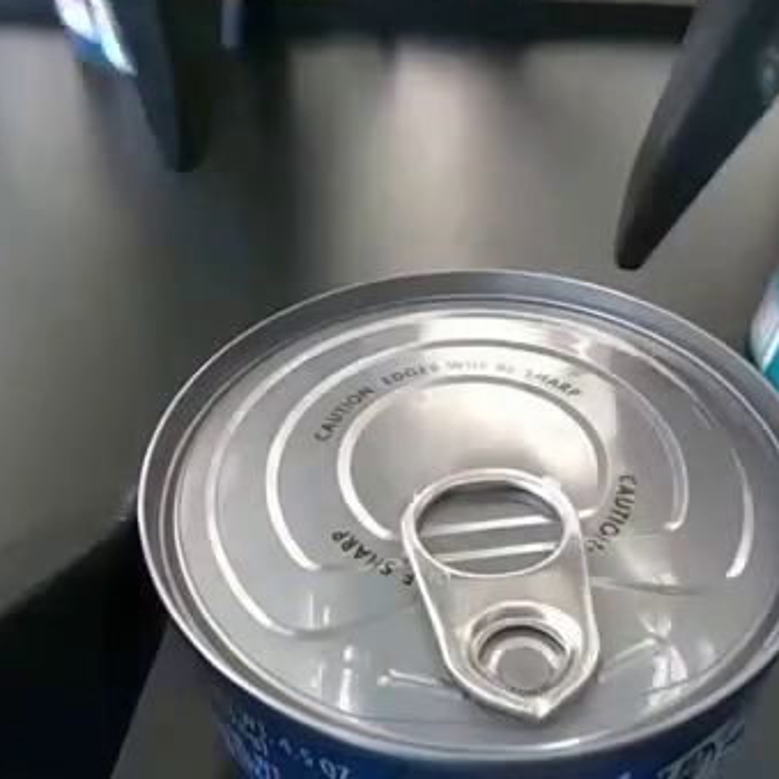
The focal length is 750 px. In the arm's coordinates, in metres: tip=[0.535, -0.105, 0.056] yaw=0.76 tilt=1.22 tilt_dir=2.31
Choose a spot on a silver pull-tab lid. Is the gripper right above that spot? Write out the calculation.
Silver pull-tab lid: at (515, 628)
Going straight down, the gripper lands at: (470, 502)
Offset right in the picture ≈ 0.001 m
Offset up in the picture ≈ -0.031 m
Picture right, in the arm's axes = (cos(yaw), sin(yaw)) = (cos(0.76), sin(0.76)) = (0.725, 0.689)
Picture up, in the arm's axes = (-sin(yaw), cos(yaw)) = (-0.689, 0.725)
Move = offset right × picture right + offset up × picture up = 0.001 × (0.725, 0.689) + (-0.031) × (-0.689, 0.725) = (0.022, -0.022) m
Target = tip + move = (0.535, -0.105) + (0.022, -0.022) = (0.557, -0.127) m
Length of the move = √(0.022² + (-0.022)²) = 0.031 m
Lined up (within 0.02 m)? 0.031 ≥ 0.02, so no
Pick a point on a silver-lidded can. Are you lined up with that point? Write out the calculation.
Silver-lidded can: at (483, 504)
Going straight down, the gripper lands at: (470, 502)
Offset right in the picture ≈ -0.002 m
Offset up in the picture ≈ -0.015 m
Picture right, in the arm's axes = (cos(yaw), sin(yaw)) = (cos(0.76), sin(0.76)) = (0.725, 0.689)
Picture up, in the arm's axes = (-sin(yaw), cos(yaw)) = (-0.689, 0.725)
Move = offset right × picture right + offset up × picture up = -0.002 × (0.725, 0.689) + (-0.015) × (-0.689, 0.725) = (0.009, -0.012) m
Target = tip + move = (0.535, -0.105) + (0.009, -0.012) = (0.544, -0.117) m
Length of the move = √(0.009² + (-0.012)²) = 0.015 m
Lined up (within 0.02 m)? 0.015 < 0.02, so yes
